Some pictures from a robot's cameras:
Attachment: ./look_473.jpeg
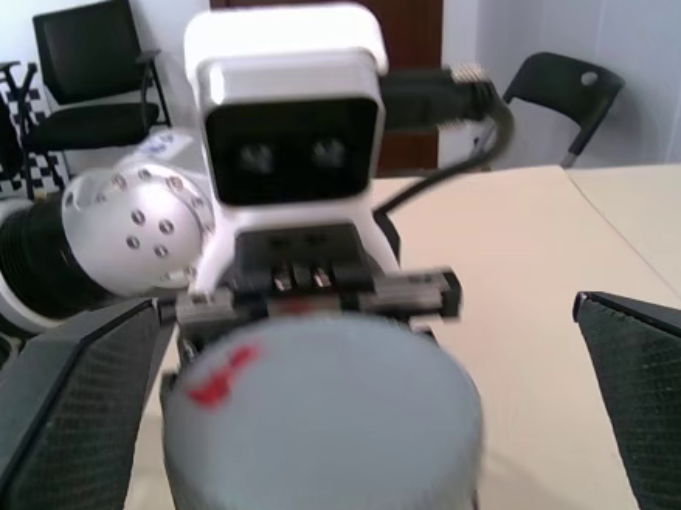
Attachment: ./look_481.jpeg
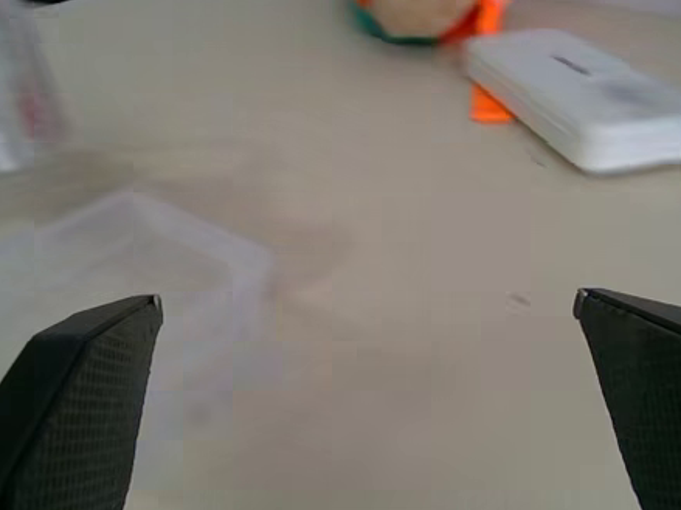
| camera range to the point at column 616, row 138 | 36.1 centimeters |
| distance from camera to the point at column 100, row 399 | 7.5 centimeters |
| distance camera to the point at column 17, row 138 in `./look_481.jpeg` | 24.1 centimeters |
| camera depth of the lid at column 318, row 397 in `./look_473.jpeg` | 8.9 centimeters |
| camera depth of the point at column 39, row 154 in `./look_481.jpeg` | 25.0 centimeters |
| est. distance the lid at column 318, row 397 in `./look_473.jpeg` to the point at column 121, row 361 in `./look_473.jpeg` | 2.8 centimeters |
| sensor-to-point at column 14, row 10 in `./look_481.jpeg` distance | 23.2 centimeters |
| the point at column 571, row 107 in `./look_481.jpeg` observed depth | 38.4 centimeters |
